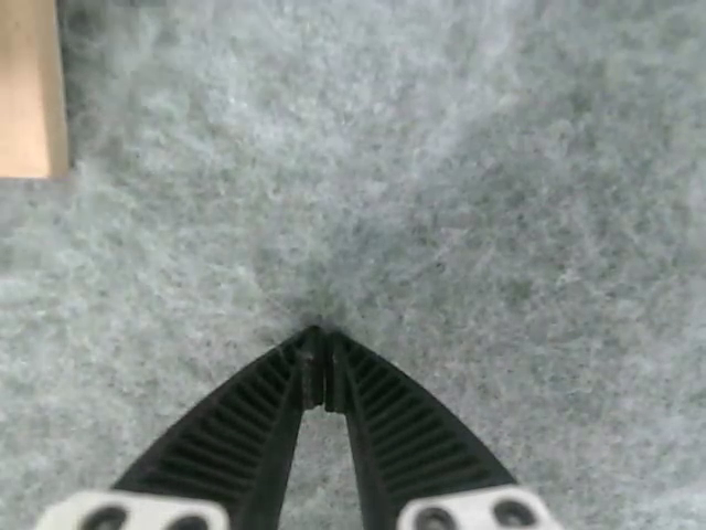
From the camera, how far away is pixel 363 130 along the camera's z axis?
10.6 centimetres

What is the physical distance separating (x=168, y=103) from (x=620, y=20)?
9.3 centimetres

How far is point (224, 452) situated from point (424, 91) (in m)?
0.079

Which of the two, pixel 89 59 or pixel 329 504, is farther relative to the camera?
pixel 329 504

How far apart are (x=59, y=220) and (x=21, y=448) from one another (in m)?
0.060

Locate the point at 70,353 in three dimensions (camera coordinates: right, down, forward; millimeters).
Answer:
(-65, 22, 118)

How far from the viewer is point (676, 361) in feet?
0.397

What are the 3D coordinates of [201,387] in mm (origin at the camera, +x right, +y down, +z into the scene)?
(-35, 30, 121)

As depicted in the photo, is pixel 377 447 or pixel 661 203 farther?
pixel 661 203

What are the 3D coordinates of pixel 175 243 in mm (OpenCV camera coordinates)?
(-38, -4, 111)

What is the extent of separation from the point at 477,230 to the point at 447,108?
27mm

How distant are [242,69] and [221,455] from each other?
0.244ft

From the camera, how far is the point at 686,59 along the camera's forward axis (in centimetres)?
10.2

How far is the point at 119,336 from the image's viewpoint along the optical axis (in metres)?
0.117

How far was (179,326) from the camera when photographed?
0.116 metres

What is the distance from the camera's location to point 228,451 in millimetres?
87

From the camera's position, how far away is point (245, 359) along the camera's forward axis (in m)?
0.119

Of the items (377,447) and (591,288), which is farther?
(591,288)

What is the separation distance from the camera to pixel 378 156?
0.352 feet

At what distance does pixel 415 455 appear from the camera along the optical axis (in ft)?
0.287
